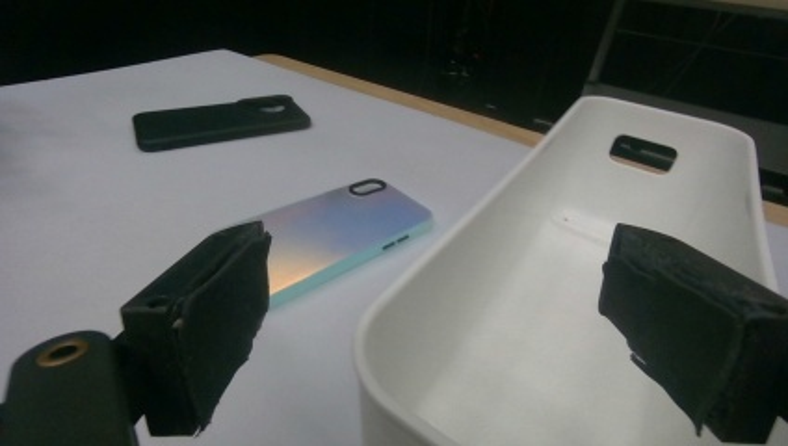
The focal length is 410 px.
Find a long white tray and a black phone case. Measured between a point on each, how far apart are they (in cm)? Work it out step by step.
Long white tray: pixel (521, 300), depth ~ 24.4 cm
Black phone case: pixel (222, 121), depth ~ 40.2 cm
Offset across the image ~ 28.8 cm
Depth offset = 40.2 - 24.4 = 15.8 cm
Total distance = sqrt(offset across the image**2 + depth offset**2) = sqrt(28.8**2 + 15.8**2) = 32.8 cm
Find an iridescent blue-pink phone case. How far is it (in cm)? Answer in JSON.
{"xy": [331, 227], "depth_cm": 28.1}
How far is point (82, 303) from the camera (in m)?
0.220
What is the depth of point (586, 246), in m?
0.291
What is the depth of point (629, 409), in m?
0.191
